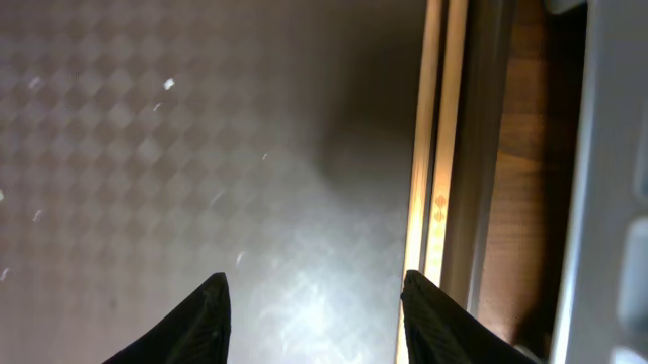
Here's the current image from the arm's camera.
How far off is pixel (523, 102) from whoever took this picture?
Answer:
approx. 148 mm
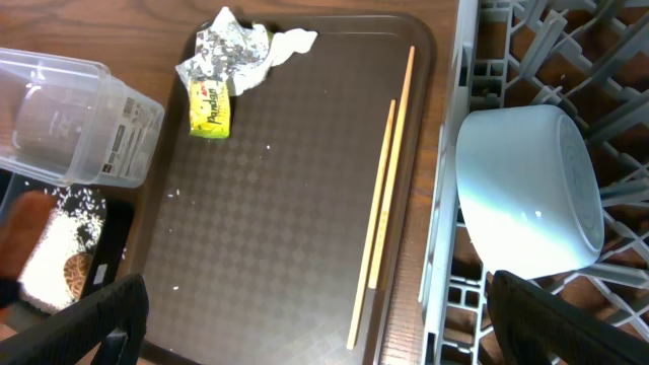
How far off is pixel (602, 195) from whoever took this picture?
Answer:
approx. 256 mm
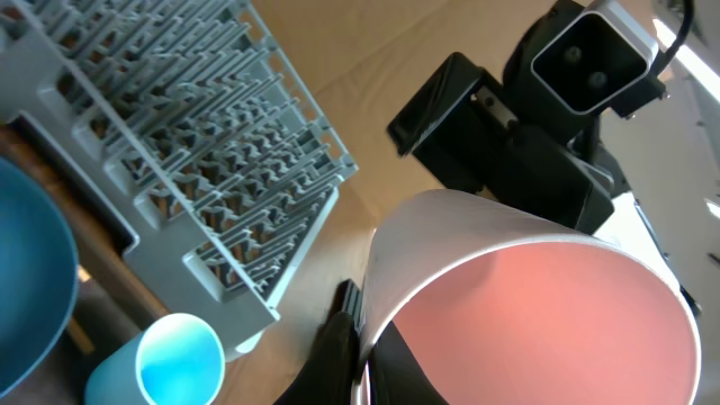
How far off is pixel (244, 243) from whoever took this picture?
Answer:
approx. 512 mm
